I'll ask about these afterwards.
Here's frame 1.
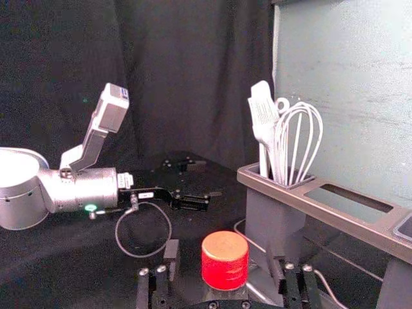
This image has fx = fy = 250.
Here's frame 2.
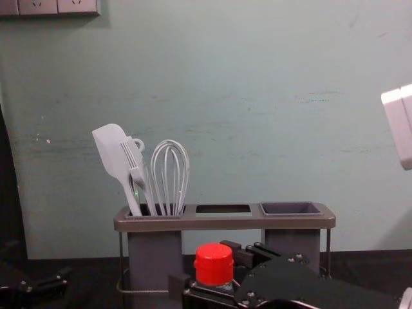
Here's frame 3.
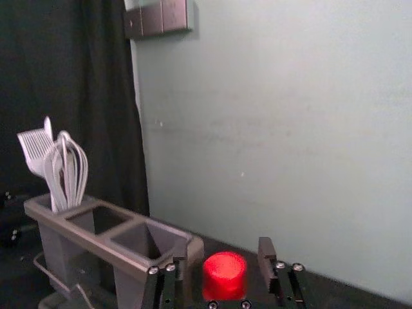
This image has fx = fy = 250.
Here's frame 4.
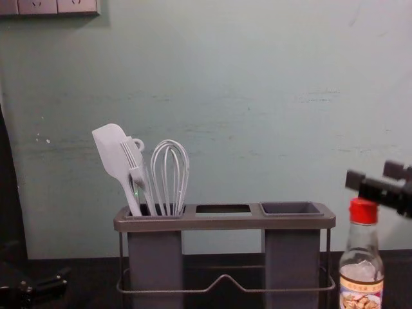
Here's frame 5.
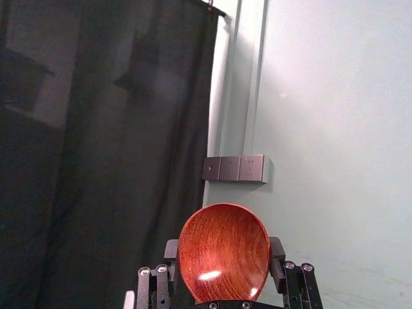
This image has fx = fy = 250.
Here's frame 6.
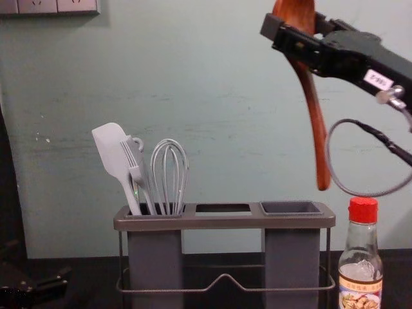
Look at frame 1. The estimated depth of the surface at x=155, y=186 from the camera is 0.372 m.
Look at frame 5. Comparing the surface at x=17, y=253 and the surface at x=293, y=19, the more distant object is the surface at x=293, y=19.
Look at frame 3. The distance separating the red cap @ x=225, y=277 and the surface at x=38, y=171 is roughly 0.247 m.
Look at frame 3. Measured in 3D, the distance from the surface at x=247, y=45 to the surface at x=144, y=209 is 0.710 m.
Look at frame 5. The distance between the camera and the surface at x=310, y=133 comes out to 0.758 m.
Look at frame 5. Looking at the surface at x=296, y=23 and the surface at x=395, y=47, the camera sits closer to the surface at x=395, y=47.
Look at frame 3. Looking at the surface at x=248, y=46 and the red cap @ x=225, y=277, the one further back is the surface at x=248, y=46.
